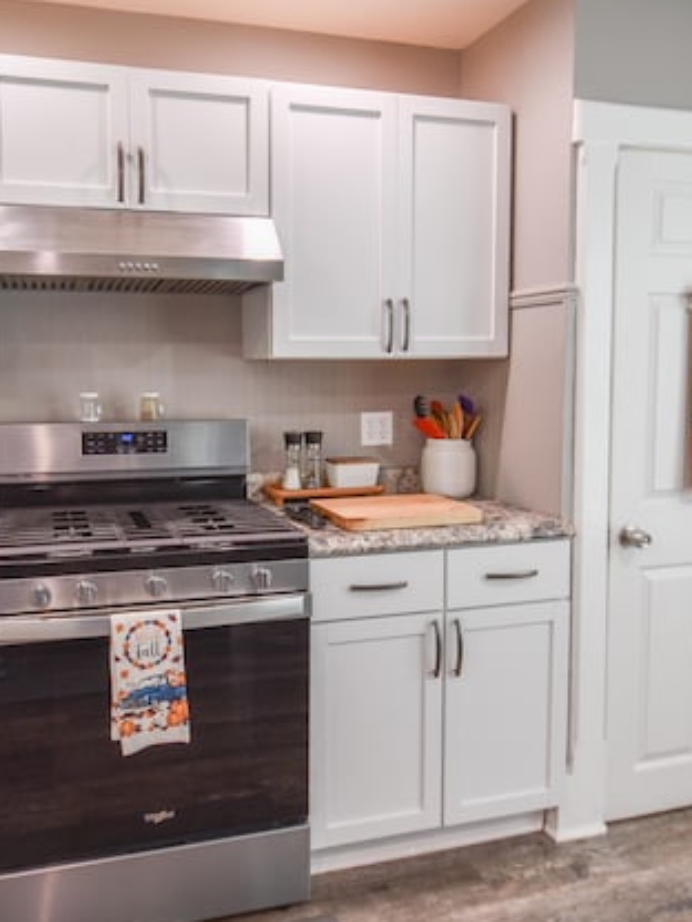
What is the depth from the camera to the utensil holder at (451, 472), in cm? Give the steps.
Opposite edges: (448, 438), (448, 497)
True span across the view ≈ 19.4 cm
Span in pixels = 497 - 438 = 59 px
Focal length ≈ 880 px
Distance = focal length × true span / span in pixels = 880 × 19.4 / 59 = 289.4 cm
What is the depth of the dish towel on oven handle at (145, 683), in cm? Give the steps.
Opposite edges: (144, 611), (153, 747)
True span across the view ≈ 31.7 cm
Span in pixels = √((153 - 144)² + (747 - 611)²) = 136 px
Distance = focal length × true span / span in pixels = 880 × 31.7 / 136 = 205.1 cm
